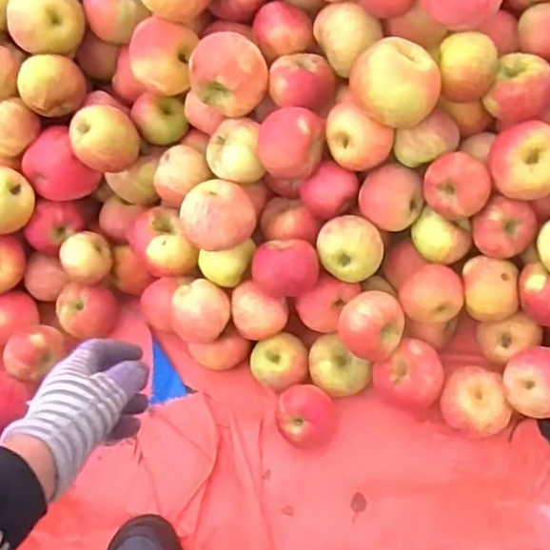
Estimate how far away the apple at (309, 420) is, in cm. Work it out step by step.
Edges: (306, 384), (306, 449)
Actual span ≈ 7.2 cm
Apparent span = 449 - 384 = 65 px
Focal length ≈ 630 px
Distance from the camera = focal length * actual span / apparent span = 630 * 7.2 / 65 = 69.8 cm
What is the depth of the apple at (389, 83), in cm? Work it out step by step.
Edges: (348, 82), (441, 82)
Actual span ≈ 9.1 cm
Apparent span = 441 - 348 = 93 px
Distance from the camera = focal length * actual span / apparent span = 630 * 9.1 / 93 = 61.6 cm
